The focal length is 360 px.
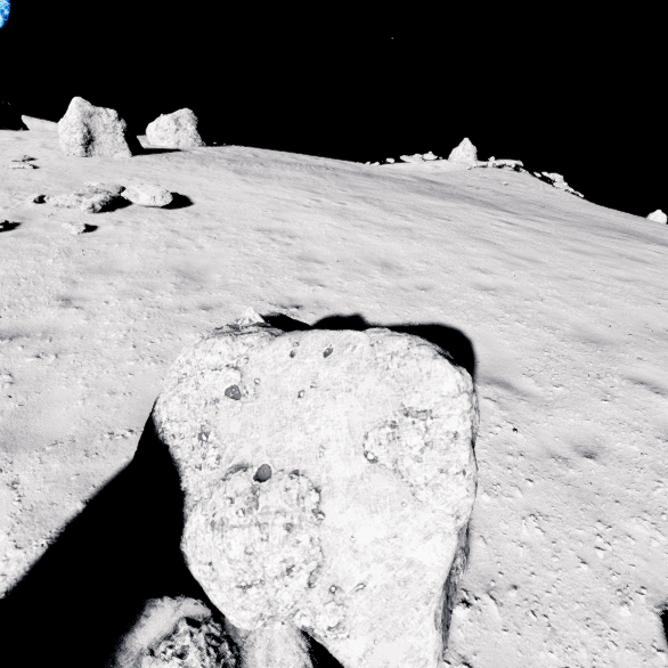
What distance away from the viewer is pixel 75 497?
3431 mm

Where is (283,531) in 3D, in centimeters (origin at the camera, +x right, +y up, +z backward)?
(-29, -115, -211)

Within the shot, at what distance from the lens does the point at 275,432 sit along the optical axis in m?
2.36

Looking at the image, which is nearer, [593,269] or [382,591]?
[382,591]

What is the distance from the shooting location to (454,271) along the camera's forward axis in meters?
8.35

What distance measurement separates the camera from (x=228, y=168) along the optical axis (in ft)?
56.5

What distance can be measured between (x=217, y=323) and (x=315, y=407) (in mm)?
4059

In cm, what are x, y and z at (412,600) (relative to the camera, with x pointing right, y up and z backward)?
(49, -164, -222)

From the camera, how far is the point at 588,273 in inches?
357

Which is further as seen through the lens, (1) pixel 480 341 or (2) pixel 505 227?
(2) pixel 505 227

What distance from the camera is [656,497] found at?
3672 millimetres

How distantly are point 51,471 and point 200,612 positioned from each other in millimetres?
2521

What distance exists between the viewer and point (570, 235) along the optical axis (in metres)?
12.8

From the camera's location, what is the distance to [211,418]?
265 centimetres

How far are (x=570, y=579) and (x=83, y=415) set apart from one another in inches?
202

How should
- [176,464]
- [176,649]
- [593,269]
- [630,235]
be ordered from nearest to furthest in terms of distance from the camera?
[176,649]
[176,464]
[593,269]
[630,235]

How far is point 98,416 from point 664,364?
8.11m

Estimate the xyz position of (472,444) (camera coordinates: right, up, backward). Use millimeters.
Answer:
(858, -679, -2224)

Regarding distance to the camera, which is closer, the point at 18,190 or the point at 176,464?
the point at 176,464

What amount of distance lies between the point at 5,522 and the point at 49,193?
11940 millimetres

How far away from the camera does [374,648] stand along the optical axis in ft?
7.33

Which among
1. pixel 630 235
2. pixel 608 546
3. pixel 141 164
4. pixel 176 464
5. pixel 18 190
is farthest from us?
pixel 141 164

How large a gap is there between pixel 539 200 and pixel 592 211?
2934 mm
